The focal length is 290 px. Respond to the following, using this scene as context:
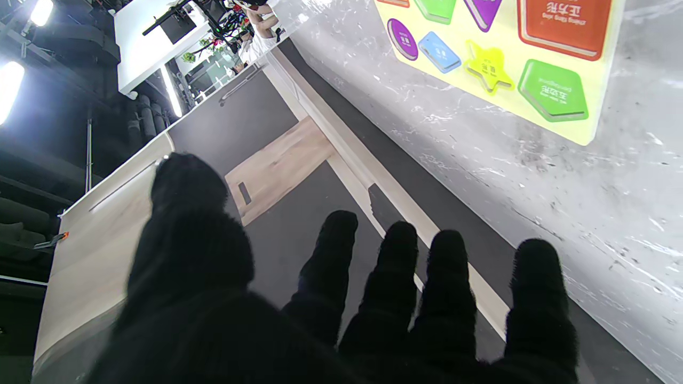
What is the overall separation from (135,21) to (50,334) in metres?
4.117

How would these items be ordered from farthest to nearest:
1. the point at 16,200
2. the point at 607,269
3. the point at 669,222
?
the point at 16,200
the point at 607,269
the point at 669,222

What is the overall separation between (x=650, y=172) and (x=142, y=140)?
3.594 meters

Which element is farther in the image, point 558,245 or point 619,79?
point 558,245

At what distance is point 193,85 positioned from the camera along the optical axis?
4.124 meters

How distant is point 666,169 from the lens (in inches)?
6.31

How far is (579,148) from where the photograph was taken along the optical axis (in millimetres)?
207

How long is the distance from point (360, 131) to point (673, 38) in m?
0.632

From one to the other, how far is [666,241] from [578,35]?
0.163 meters

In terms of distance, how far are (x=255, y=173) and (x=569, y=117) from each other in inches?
29.41

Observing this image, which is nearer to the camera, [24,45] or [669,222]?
[669,222]

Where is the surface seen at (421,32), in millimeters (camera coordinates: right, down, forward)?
(71, -142, 266)

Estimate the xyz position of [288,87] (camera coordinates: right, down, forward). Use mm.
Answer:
(-180, -328, 948)

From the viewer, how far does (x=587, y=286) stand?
35.0cm

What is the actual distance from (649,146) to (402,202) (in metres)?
0.450

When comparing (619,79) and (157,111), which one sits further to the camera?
(157,111)

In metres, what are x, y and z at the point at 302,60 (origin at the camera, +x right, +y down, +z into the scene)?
(-0.141, -0.428, 0.976)

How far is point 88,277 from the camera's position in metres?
0.785

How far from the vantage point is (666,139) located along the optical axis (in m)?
0.149

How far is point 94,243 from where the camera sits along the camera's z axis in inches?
33.50

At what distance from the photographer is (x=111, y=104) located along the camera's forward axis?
287.3cm

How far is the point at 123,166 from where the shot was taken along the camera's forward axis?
3.302 feet

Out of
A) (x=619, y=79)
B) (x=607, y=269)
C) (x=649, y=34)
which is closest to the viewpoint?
(x=649, y=34)
